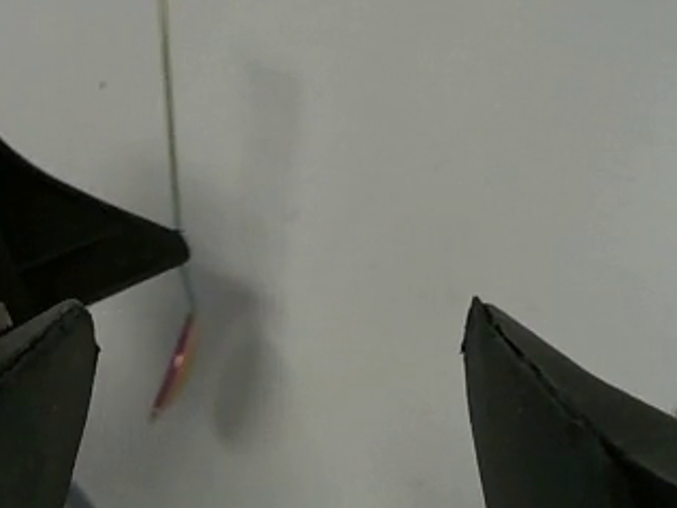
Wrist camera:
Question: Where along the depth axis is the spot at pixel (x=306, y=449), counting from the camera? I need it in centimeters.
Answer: Estimated at 39.0 cm.

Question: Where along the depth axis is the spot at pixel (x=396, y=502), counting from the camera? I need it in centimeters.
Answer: Estimated at 35.7 cm.

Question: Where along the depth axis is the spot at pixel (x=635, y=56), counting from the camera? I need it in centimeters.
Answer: Estimated at 32.8 cm.

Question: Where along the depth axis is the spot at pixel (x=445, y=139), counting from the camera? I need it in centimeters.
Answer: Estimated at 37.4 cm.

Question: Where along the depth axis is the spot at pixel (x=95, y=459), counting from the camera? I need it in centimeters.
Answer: Estimated at 47.9 cm.

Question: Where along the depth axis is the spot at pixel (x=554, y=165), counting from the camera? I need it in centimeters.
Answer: Estimated at 34.0 cm.

